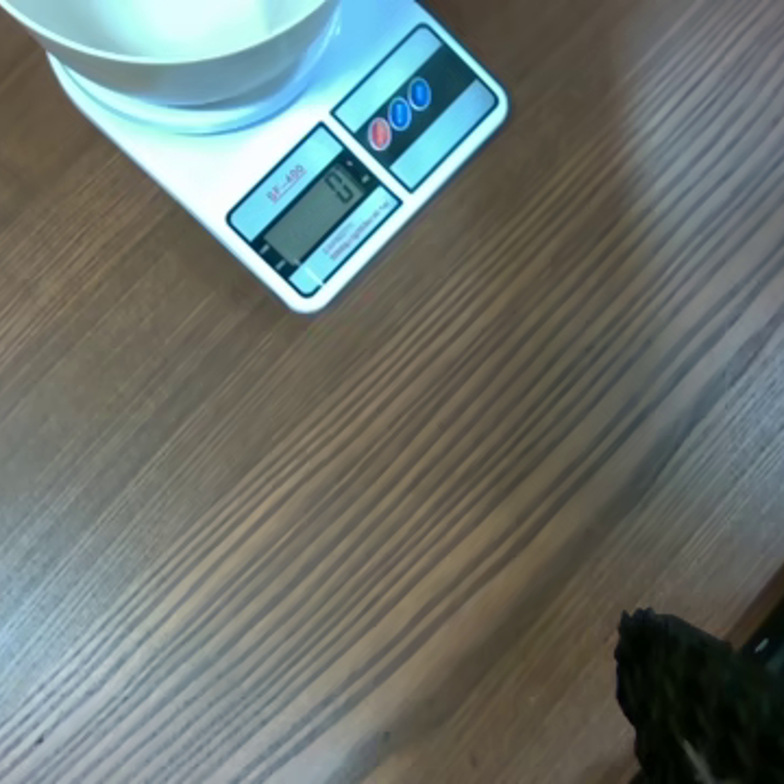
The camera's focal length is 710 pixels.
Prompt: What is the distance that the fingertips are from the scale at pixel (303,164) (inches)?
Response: 10.9 inches

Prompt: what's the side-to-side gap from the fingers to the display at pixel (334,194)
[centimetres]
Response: right 1.2 centimetres

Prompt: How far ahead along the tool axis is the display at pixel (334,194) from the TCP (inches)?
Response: 10.6 inches

